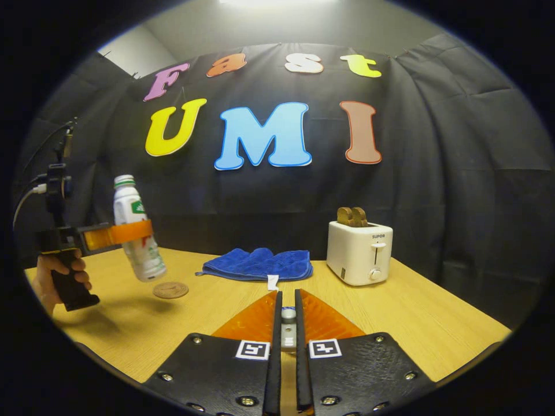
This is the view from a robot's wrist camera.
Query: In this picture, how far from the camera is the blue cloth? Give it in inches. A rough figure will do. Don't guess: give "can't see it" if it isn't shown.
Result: Around 19 inches.
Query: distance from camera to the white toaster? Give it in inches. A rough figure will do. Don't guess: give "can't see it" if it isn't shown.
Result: Around 15 inches.
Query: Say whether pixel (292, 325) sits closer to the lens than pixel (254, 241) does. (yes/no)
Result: Yes.
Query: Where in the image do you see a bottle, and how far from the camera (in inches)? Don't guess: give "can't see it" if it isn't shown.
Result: (137, 242), 8 inches
